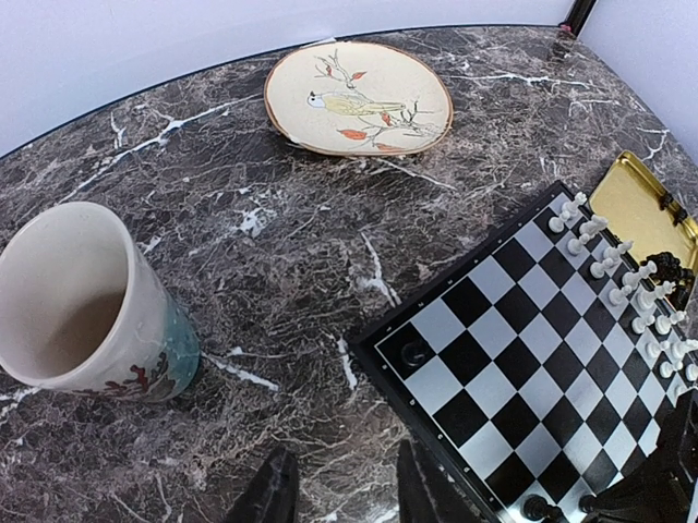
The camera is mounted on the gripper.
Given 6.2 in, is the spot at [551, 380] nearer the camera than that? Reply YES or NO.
NO

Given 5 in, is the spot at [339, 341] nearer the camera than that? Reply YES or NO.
NO

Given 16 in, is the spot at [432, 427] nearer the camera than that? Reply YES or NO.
YES

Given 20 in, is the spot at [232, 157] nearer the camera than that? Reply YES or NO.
YES

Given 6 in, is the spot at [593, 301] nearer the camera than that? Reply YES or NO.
NO

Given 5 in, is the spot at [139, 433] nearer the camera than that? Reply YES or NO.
NO

